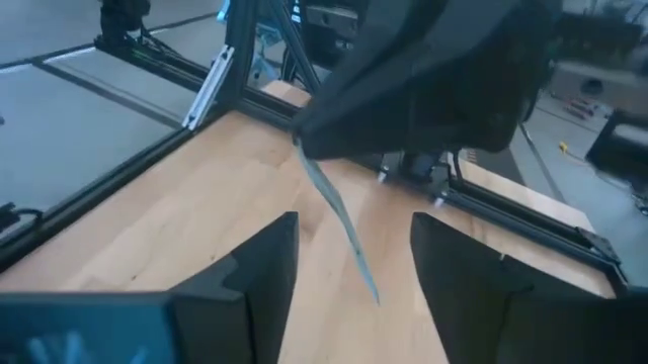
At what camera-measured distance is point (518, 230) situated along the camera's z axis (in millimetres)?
581

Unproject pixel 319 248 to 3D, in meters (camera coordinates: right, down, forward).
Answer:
(-0.006, 0.084, 0.419)

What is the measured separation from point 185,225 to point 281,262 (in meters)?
0.339

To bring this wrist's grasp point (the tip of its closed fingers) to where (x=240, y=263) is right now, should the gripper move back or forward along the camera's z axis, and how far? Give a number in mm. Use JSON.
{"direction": "back", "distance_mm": 40}

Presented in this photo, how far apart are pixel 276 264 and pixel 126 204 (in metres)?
0.376

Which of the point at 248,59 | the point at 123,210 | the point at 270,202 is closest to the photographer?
the point at 123,210

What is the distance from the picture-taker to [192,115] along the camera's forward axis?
1.771ft

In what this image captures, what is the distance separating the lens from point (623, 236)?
2.659 metres

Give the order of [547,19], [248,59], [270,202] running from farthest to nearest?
1. [248,59]
2. [270,202]
3. [547,19]

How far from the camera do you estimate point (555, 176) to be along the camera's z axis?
3.159m

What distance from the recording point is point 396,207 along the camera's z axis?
533mm

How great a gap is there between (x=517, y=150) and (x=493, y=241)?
10.973 feet

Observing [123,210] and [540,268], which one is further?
[540,268]

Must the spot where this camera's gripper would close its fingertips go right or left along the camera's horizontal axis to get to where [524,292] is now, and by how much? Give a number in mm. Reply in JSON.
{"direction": "right", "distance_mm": 26}

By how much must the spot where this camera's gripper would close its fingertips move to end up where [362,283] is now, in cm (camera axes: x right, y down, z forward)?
(3.7, 10.4, 28.8)

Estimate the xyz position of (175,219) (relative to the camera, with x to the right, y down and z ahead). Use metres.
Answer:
(-0.175, 0.045, 0.386)

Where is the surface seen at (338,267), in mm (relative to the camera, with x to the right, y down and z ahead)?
(18, 105, 405)

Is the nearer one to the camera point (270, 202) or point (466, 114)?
point (466, 114)

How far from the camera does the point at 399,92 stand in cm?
10.1

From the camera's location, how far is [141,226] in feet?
1.195

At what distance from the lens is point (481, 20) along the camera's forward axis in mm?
104

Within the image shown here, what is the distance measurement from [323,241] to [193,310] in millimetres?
396

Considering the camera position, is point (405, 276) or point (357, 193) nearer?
point (405, 276)

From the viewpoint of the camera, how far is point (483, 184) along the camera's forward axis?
66.9cm

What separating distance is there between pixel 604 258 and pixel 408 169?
0.378 m

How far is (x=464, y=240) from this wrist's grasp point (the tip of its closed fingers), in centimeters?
3.6

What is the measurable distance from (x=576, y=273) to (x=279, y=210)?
50.4cm
